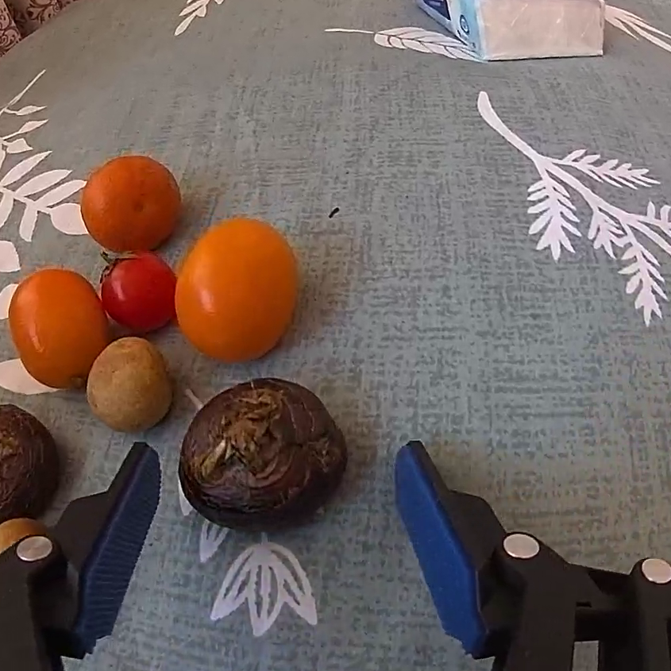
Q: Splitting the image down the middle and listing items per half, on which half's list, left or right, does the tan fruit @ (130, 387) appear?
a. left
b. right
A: a
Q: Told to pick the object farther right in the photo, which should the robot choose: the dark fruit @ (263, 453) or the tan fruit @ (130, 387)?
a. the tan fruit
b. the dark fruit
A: b
